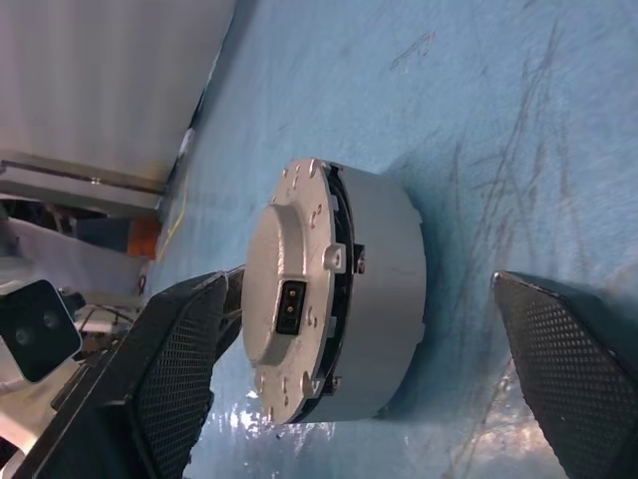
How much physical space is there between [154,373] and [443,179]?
0.108 metres

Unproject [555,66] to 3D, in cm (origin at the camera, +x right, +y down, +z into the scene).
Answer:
(6.4, -4.6, 10.3)

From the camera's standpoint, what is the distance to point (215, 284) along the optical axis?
96 millimetres

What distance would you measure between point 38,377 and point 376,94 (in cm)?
19.9

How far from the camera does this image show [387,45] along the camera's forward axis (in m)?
0.182

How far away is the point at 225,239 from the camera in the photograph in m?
0.407

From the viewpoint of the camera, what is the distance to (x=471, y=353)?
11.3cm

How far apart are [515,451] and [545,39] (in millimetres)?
109

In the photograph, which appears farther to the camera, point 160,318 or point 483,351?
point 483,351

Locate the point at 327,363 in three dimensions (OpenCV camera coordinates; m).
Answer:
(0.004, 0.035, 0.114)

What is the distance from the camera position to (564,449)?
75 mm

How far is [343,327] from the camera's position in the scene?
0.368 feet

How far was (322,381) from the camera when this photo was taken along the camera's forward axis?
0.372 feet

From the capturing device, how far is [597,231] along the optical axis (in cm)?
8.8

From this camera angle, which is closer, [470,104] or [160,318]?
[160,318]

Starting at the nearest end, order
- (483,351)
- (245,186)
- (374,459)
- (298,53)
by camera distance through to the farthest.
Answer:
(483,351)
(374,459)
(298,53)
(245,186)

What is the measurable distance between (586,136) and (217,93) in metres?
0.550
